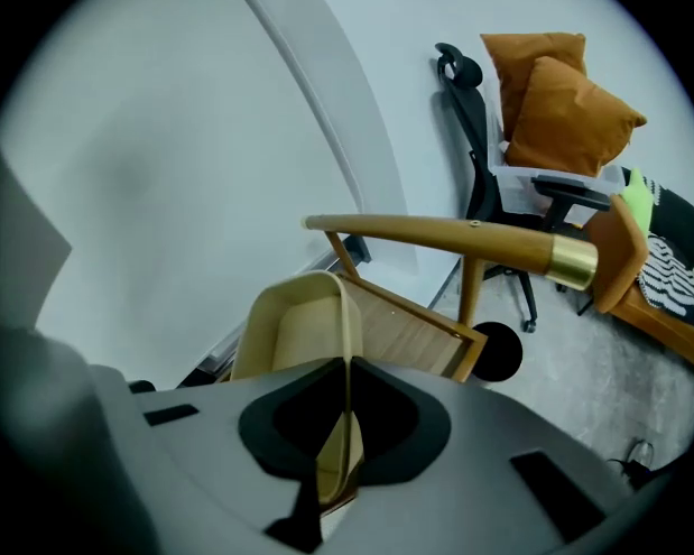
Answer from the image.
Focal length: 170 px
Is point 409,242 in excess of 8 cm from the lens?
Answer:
yes
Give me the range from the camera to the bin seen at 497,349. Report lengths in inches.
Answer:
21.4 in
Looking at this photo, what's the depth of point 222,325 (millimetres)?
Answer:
397 mm
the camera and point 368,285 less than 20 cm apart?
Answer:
no
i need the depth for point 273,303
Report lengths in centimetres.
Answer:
16.8 cm
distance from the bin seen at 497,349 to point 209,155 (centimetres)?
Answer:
113.1 cm
